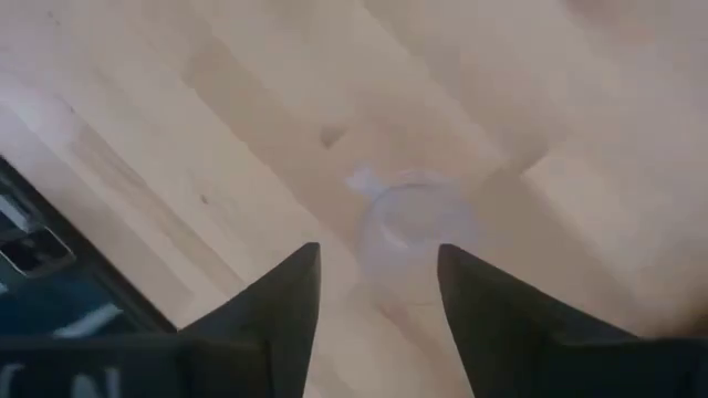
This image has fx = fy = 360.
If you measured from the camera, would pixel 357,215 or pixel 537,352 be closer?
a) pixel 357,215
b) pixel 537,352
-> b)
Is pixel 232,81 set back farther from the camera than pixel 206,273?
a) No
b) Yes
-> a)
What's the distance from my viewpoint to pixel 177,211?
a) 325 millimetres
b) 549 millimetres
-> a)
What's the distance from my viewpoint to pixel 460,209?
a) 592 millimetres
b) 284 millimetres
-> b)
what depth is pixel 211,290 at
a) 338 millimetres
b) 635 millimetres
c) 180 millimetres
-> a)
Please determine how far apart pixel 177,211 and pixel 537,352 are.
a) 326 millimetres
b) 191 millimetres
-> a)
